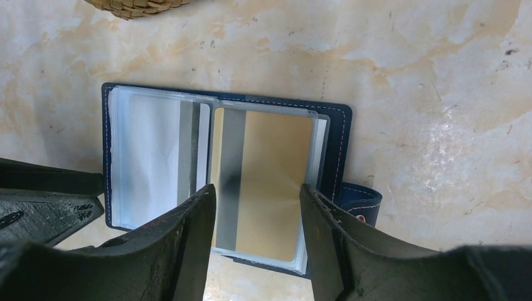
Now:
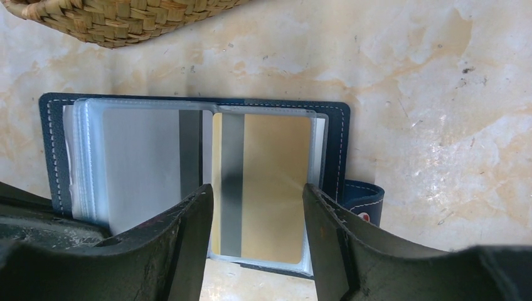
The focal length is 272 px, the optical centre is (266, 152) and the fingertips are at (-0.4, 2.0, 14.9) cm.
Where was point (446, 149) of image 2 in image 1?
[481, 136]
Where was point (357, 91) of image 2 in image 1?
[388, 72]
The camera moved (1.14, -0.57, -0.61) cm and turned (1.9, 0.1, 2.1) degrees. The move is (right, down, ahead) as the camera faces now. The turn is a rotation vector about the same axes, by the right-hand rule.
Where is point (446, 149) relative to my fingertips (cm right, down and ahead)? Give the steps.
Match in image 1: (481, 136)
Lens distortion: small
With the camera's turn undone = (481, 136) rotated by (-1.9, -0.1, -2.1) degrees = (479, 137)
Shift in x = 479 - 446 = 33 px
Pixels from centre = 479 - 266 = 213 px
Depth = (focal length × move right - pixels from centre × move ahead) / shift = (272 × 1.14 - 213 × (-0.61)) / 33 = (310.08 - (-129.93)) / 33 = 440.01 / 33 = 13.3 cm
Right of the camera = (x - centre x) × depth / focal length = (446 - 266) × 13.3 / 272 = 8.8 cm
Down from the camera = (y - centre y) × depth / focal length = (149 - 152) × 13.3 / 272 = -0.1 cm
From the fingertips = (right, down, depth) - fingertips = (8.8, -0.1, 13.3) - (-0.4, 2.0, 14.9) = (9.2, -2.1, -1.6) cm
Between the fingers? no
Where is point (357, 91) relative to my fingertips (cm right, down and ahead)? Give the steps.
Match in image 1: (388, 72)
Lens distortion: small
With the camera's turn undone = (388, 72) rotated by (-1.9, -0.1, -2.1) degrees = (383, 77)
Shift in x = 383 - 357 = 26 px
Pixels from centre = 383 - 266 = 117 px
Depth = (focal length × move right - pixels from centre × move ahead) / shift = (272 × 1.14 - 117 × (-0.61)) / 26 = (310.08 - (-71.37)) / 26 = 381.45 / 26 = 14.7 cm
Right of the camera = (x - centre x) × depth / focal length = (357 - 266) × 14.7 / 272 = 4.9 cm
Down from the camera = (y - centre y) × depth / focal length = (91 - 152) × 14.7 / 272 = -3.3 cm
From the fingertips = (right, down, depth) - fingertips = (4.9, -3.3, 14.7) - (-0.4, 2.0, 14.9) = (5.3, -5.3, -0.2) cm
Between the fingers? no
